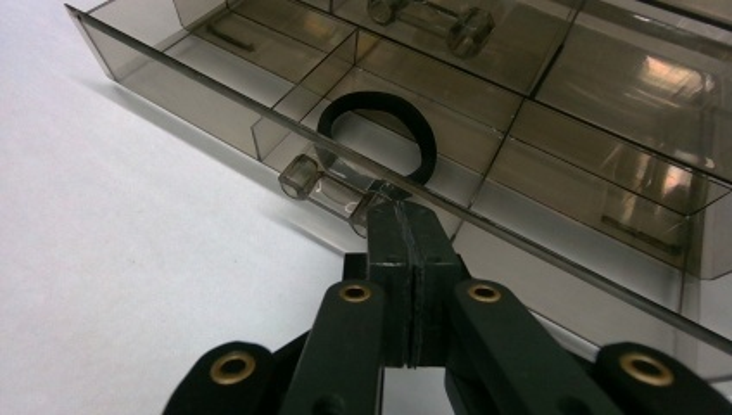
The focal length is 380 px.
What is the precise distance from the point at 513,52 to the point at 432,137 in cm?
4.0

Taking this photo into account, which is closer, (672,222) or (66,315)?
(66,315)

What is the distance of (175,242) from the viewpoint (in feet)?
0.40

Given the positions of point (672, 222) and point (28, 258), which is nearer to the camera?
point (28, 258)

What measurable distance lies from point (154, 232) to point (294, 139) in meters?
0.06

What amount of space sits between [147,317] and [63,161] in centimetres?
7.1

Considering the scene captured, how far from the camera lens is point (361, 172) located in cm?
9.6

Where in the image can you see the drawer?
[261,104]

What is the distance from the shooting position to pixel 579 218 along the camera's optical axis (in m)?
0.14

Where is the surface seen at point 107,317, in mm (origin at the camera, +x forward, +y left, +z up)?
(107, 74, -32)

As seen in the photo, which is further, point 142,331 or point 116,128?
point 116,128

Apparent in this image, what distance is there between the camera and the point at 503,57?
108mm

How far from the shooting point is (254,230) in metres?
0.12

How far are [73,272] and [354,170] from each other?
0.09 m

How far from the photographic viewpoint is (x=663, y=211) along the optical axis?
13.8 cm

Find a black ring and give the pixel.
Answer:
(380, 130)

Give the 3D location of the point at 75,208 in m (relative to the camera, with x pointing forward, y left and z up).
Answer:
(0.125, 0.097, 0.000)

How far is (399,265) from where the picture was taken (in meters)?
0.07

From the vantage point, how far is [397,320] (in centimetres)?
7.3
